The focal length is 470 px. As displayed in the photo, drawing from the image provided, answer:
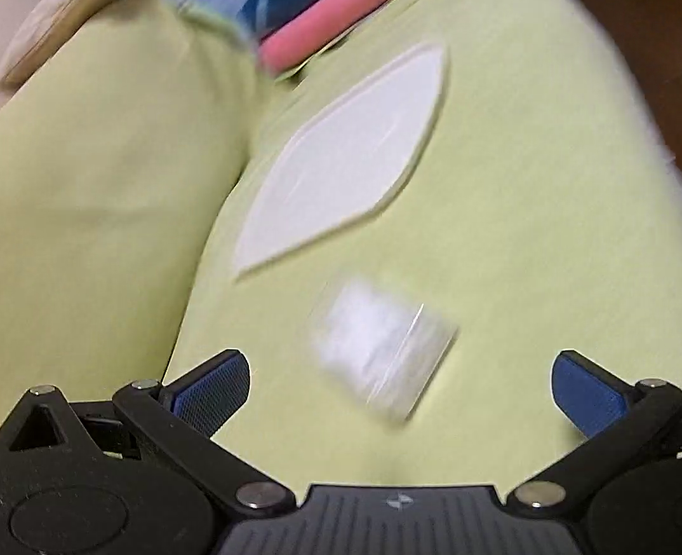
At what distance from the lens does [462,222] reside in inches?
11.13

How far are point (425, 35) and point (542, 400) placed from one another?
0.465m

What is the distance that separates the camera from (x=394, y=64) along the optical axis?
479mm

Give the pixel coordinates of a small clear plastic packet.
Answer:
[382, 345]

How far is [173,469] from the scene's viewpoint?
0.077m

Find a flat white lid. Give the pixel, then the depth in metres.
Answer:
(345, 159), 0.446 metres

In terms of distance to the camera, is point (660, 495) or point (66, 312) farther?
point (66, 312)

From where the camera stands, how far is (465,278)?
0.258 meters

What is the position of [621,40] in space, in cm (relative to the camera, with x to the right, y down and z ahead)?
(63.4, -54.4, 85.0)

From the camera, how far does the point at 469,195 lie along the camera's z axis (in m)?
0.291

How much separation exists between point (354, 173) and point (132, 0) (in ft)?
2.574

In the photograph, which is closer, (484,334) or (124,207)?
(484,334)

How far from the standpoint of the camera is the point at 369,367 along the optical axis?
0.807ft

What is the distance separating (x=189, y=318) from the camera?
2.037ft

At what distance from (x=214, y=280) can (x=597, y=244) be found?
19.10 inches

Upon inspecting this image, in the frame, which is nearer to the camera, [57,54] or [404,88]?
[404,88]

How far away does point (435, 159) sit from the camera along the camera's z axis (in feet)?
1.101

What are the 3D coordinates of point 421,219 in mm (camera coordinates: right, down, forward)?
(53, -39, 312)

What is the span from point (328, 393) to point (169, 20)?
0.900 metres
